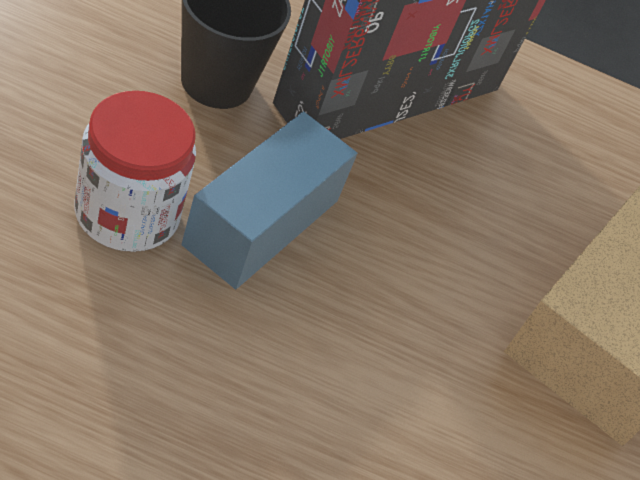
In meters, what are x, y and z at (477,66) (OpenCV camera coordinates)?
(0.135, -0.149, 0.957)

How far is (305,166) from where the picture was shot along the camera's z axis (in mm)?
818

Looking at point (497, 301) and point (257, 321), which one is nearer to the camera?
point (257, 321)

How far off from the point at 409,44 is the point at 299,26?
8.7 cm

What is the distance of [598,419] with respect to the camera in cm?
81.4

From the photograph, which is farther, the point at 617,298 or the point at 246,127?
the point at 246,127

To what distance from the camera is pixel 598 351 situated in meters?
0.776

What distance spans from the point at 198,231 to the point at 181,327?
0.070 meters

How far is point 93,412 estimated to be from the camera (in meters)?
0.725

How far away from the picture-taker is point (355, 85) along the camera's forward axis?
2.865ft

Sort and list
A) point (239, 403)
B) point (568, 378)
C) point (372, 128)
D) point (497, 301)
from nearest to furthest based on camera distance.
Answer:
point (239, 403)
point (568, 378)
point (497, 301)
point (372, 128)

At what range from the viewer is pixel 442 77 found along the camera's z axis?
93.9cm

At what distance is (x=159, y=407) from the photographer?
0.739 m

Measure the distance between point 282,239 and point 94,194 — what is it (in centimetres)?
14.4

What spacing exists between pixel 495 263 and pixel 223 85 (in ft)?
0.849

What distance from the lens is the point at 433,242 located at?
0.886 meters

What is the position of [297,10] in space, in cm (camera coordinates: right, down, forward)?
(-2.0, -20.8, 101.2)

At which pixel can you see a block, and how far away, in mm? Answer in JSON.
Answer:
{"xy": [267, 199], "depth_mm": 790}

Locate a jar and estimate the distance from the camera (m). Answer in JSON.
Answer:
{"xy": [134, 170], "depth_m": 0.735}
